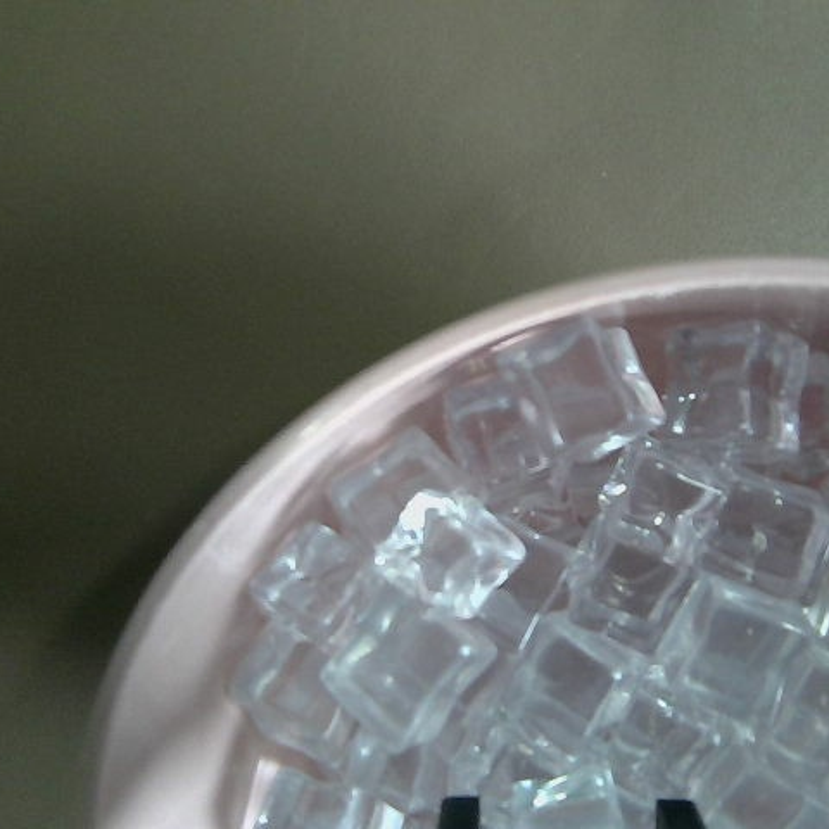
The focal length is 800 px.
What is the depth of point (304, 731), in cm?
17.0
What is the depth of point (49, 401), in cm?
20.4
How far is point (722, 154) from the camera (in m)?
0.196
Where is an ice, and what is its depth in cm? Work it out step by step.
Pixel: (411, 657)
Edges: (362, 724), (443, 615)
Span in the image = sqrt((443 - 362)**2 + (724 - 615)**2) = 136 px
Real span ~ 2.6 cm
Distance from the camera = focal length * real span / span in the image = 800 * 2.6 / 136 = 15.3 cm
